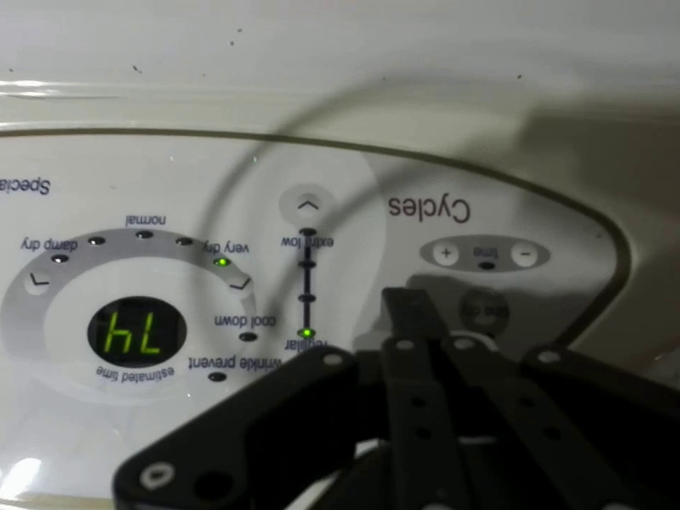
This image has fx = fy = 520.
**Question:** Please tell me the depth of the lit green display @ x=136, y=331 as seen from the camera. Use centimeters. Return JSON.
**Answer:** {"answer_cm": 18.3}

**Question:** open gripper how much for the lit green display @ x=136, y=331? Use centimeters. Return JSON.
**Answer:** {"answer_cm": 3.4}

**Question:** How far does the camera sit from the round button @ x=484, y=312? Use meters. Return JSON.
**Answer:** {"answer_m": 0.188}

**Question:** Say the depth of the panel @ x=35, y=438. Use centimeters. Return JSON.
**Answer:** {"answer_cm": 17.5}

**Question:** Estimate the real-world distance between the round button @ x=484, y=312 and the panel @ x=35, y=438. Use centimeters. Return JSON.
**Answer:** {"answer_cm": 16.1}

